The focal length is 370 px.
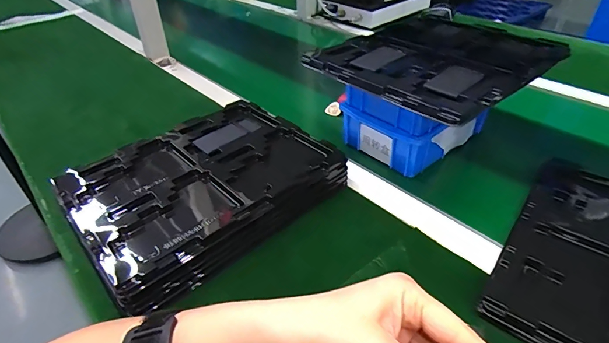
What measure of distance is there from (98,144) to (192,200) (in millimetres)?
460

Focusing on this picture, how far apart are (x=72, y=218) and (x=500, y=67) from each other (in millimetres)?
486

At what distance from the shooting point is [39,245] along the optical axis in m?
1.26

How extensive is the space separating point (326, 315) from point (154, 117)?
0.63 meters

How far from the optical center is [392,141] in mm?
474

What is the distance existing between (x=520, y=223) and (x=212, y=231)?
0.32 metres

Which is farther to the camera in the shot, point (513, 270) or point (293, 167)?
point (293, 167)

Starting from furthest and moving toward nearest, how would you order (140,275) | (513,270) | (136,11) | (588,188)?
(136,11)
(588,188)
(513,270)
(140,275)

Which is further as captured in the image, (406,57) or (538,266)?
(406,57)

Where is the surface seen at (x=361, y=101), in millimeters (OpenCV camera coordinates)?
(76, -93, 494)

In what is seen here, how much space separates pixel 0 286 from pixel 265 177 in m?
1.34

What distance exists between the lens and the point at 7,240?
1211 millimetres

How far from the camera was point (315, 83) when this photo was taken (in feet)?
3.86

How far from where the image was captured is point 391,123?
1.524 ft

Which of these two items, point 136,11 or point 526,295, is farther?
point 136,11

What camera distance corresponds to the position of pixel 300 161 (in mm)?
498

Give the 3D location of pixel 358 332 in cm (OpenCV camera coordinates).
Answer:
(2.9, 8.7, 20.3)

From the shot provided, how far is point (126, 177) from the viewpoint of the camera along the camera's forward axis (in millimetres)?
443

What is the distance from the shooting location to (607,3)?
185.1cm

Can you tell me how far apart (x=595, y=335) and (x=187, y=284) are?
34.7cm

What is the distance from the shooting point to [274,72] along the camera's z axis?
1427 mm

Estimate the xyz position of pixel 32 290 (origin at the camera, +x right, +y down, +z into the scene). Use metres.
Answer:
(-0.960, 0.421, 1.323)

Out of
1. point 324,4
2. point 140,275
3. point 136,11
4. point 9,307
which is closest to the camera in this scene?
point 140,275
